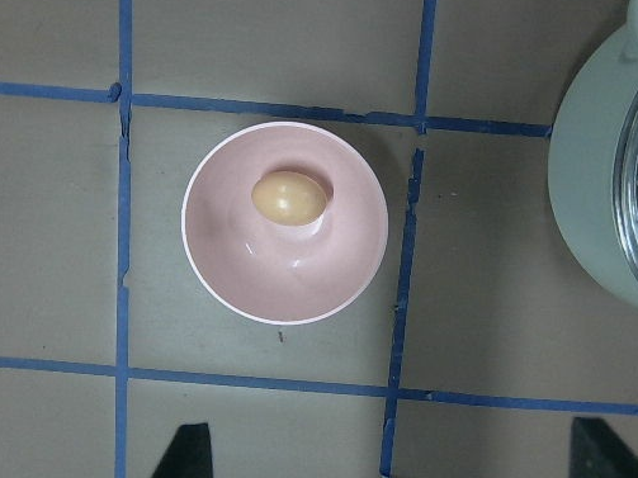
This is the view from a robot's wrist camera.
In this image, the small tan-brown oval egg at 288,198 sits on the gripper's left.
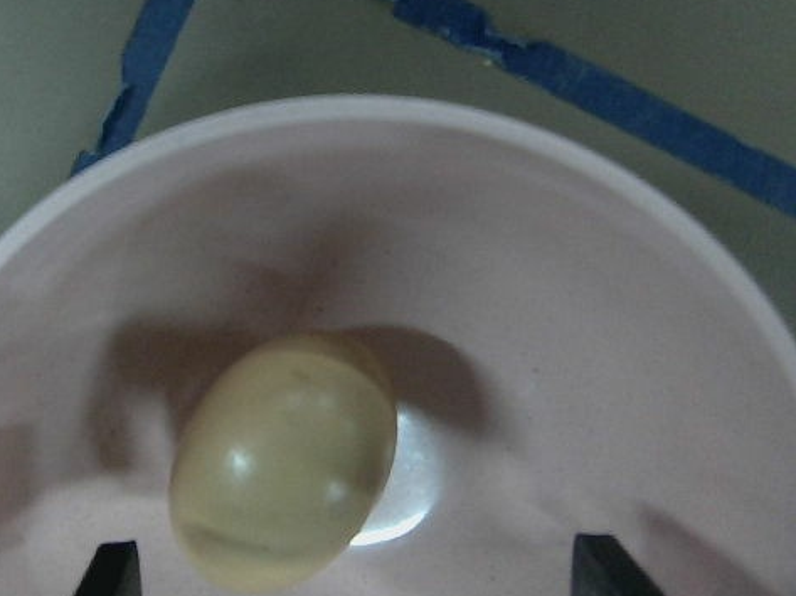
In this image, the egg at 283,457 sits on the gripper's left.
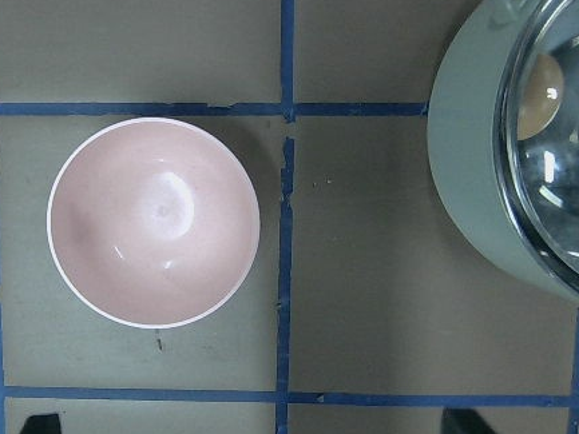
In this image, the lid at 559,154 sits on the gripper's right.
